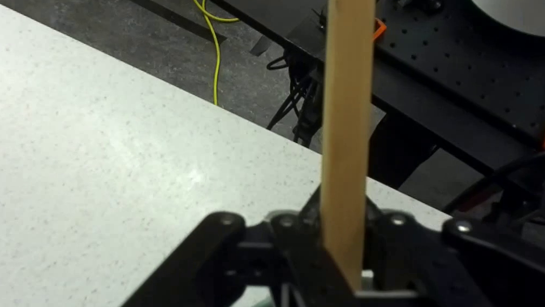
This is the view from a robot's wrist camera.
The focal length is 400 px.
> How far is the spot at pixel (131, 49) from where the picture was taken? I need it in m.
approximately 1.394 m
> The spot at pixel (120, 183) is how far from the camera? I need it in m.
approximately 0.271 m
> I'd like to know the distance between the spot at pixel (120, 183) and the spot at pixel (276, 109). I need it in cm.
approximately 107.3 cm
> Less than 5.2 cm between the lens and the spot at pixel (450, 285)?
no
